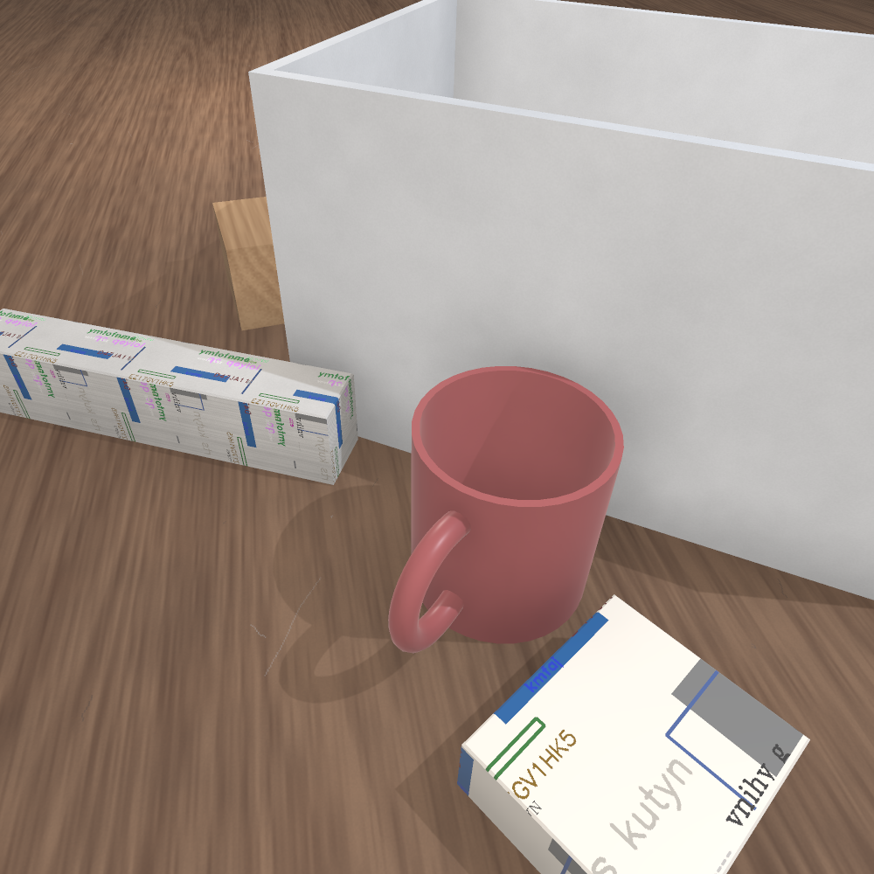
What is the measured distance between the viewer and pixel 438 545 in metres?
0.218

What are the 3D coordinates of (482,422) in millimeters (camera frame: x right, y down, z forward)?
(19, -6, 288)

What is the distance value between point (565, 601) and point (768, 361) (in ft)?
0.380

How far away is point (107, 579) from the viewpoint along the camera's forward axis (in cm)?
28.9

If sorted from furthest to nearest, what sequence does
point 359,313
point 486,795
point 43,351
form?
point 43,351
point 359,313
point 486,795

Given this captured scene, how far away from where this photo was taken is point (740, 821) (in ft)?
0.642

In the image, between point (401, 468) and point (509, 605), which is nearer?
point (509, 605)

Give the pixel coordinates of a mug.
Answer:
(503, 541)

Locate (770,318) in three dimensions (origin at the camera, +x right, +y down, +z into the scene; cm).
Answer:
(11.5, -4.1, 23.5)

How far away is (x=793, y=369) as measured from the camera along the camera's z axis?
0.798 ft

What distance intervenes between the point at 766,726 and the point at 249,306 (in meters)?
0.347

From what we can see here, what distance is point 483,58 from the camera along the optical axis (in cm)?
40.4

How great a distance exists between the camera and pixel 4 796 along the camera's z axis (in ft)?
0.737

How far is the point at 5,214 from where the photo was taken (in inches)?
21.42

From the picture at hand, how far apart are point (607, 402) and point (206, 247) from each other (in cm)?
35.7

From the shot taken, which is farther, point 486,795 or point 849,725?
point 849,725

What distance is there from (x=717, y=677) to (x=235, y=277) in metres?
0.329

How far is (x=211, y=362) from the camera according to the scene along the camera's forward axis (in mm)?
332
